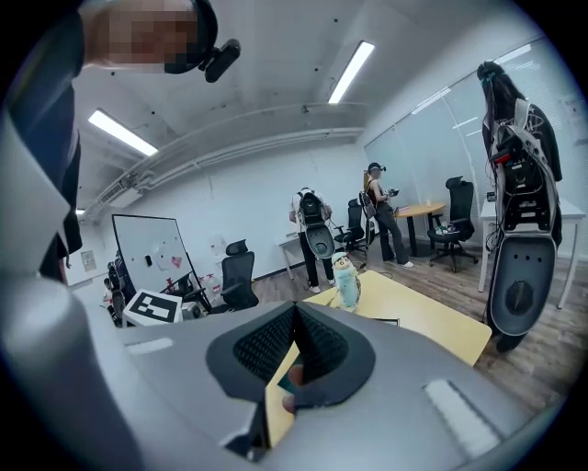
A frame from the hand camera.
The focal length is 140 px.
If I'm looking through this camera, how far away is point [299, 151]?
about 2.821 metres

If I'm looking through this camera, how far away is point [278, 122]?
about 2.606 metres

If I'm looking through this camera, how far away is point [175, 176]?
about 2.060 metres

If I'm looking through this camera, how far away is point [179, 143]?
about 1.933 metres

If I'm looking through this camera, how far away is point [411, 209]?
about 1.736 metres

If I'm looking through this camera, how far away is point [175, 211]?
about 2.436 metres

